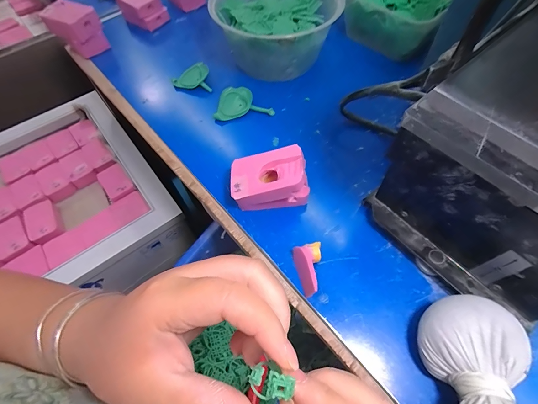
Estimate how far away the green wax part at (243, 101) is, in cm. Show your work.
Edge pixels: (213, 117), (274, 110)
Actual size ≈ 7.7 cm
Apparent size = sqrt((274 - 213)^2 + (117 - 110)^2) = 61 px
Focal length ≈ 290 px
Depth = focal length * actual size / apparent size = 290 * 7.7 / 61 = 36.6 cm
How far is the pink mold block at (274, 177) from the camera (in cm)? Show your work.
Edge pixels: (229, 180), (307, 180)
Actual size ≈ 7.6 cm
Apparent size = 307 - 229 = 78 px
Depth = focal length * actual size / apparent size = 290 * 7.6 / 78 = 28.3 cm
